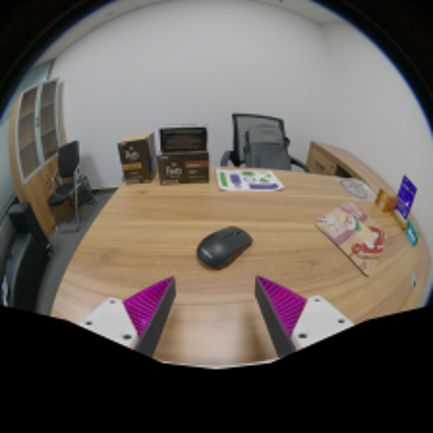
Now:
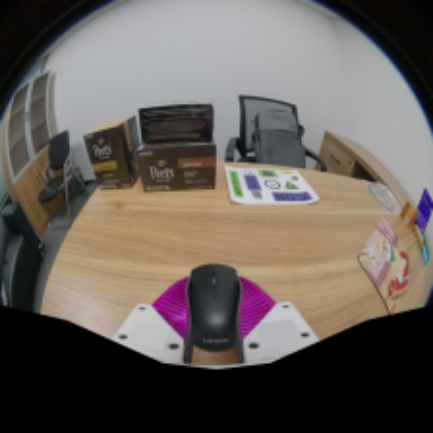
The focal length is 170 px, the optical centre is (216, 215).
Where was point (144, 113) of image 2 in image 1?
[163, 131]
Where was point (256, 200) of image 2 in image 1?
[236, 188]
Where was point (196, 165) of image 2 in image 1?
[196, 166]
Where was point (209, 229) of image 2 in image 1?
[204, 203]
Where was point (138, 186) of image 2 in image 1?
[155, 181]
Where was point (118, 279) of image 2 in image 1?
[145, 229]
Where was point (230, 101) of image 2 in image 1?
[225, 119]
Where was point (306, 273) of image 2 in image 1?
[267, 226]
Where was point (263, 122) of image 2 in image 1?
[253, 136]
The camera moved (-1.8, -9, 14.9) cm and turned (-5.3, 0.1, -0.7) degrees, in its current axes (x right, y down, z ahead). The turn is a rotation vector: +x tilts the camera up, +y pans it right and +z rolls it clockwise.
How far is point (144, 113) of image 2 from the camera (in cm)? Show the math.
Same point in image 1: (163, 131)
Lens distortion: too large to triangulate
Depth by eye ≈ 22.7 cm
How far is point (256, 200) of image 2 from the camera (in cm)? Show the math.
Same point in image 1: (236, 188)
Lens distortion: small
Corrected for the turn = (236, 188) rotated by (5.3, -0.1, 0.7) degrees = (237, 172)
Shift in y = 172 - 200 = -28 px
Pixels from centre = 172 - 215 = -43 px
Depth = (focal length × move down - pixels from centre × move ahead) / shift = (170 × (-9) - (-43) × 14.9) / (-28) = (-1530 - (-640.7)) / (-28) = -889.3 / (-28) = 31.8 cm
